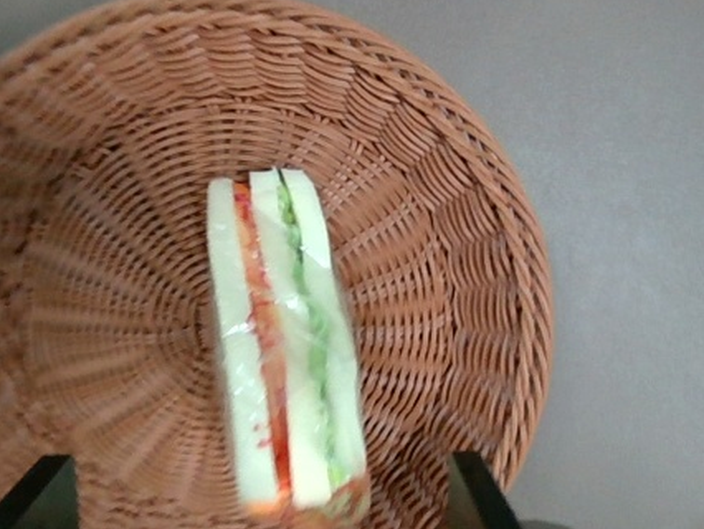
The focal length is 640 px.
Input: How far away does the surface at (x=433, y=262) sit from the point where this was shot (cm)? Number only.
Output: 31.5
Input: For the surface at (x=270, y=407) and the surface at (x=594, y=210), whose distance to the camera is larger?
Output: surface at (x=594, y=210)
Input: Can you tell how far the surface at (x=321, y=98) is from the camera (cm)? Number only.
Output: 29.3
